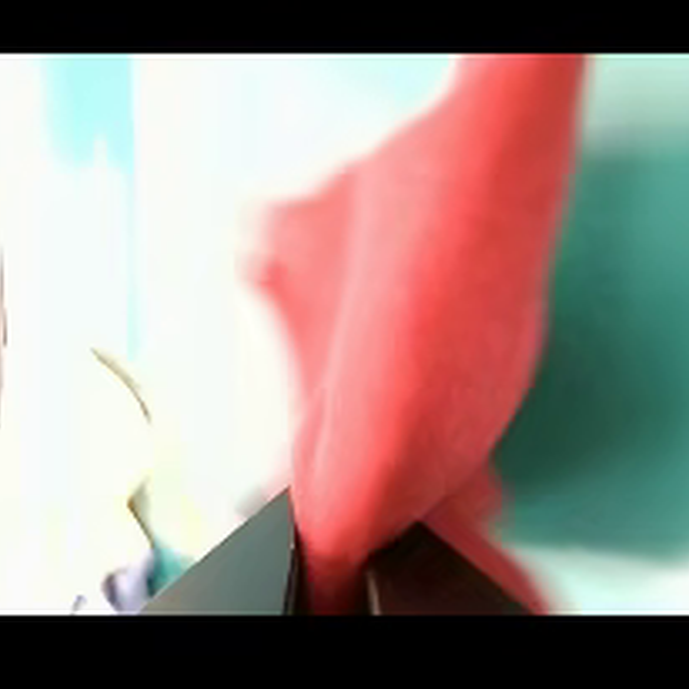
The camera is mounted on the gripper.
the spot at (38, 570) distance from lens:
68.4 centimeters
range to the spot at (426, 570):
11.7 centimeters
camera-to-spot at (576, 570) distance:
31.1 centimeters
measured depth of the spot at (68, 530):
66.9 centimeters
more distant: the spot at (242, 553) or the spot at (31, 516):
the spot at (31, 516)
the spot at (633, 580) camera distance:
29.5 centimeters
